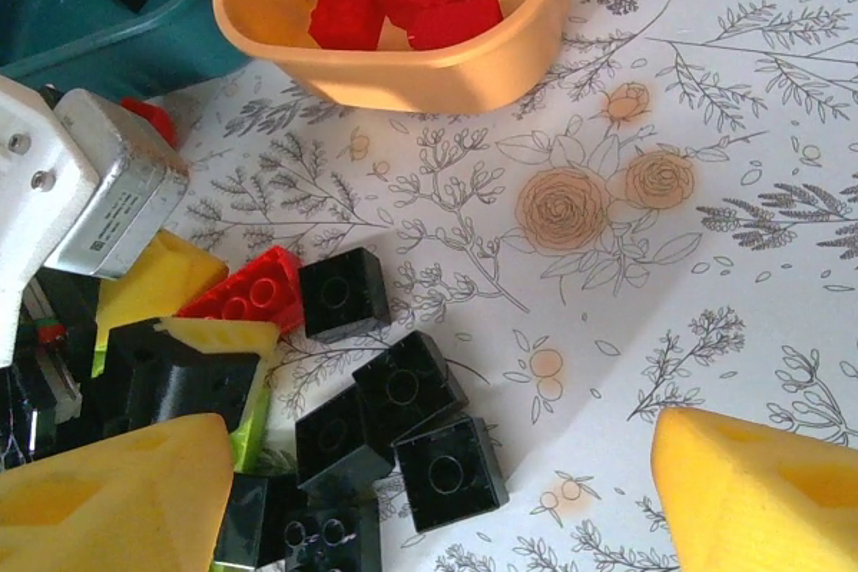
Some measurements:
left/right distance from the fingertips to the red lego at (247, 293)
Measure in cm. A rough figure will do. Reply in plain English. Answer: Lining my fingers up with the red lego at (247, 293) takes a sideways move of 8 centimeters left.
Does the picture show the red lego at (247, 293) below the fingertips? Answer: No.
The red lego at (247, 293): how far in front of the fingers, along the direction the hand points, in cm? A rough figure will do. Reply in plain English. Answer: Along the tool axis, the red lego at (247, 293) sits beyond the tool tip by 14 centimeters.
